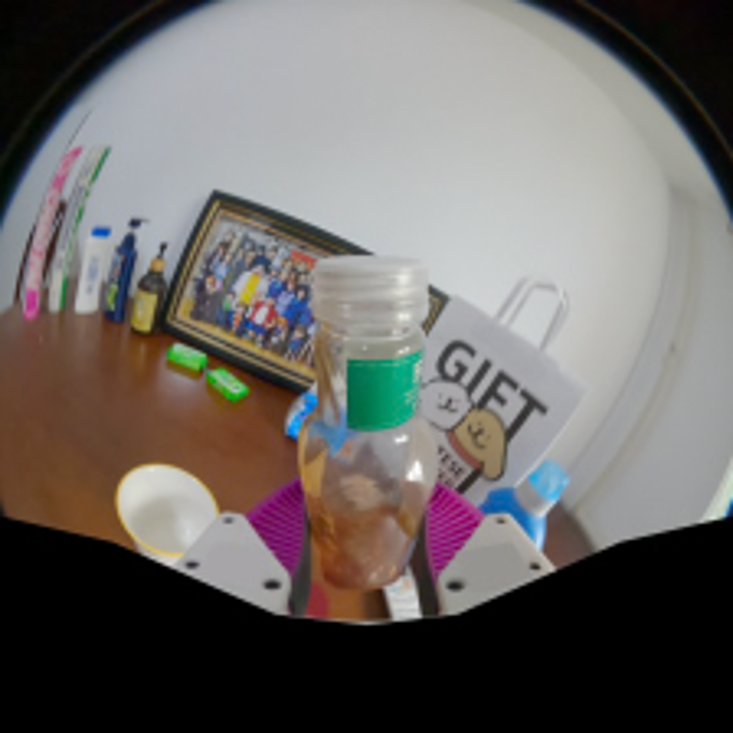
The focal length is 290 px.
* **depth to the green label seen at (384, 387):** 84 mm.
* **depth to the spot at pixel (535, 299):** 680 mm.
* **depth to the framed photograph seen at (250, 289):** 563 mm.
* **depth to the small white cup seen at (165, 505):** 211 mm.
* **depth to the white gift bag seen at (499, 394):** 419 mm.
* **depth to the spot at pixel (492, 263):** 643 mm.
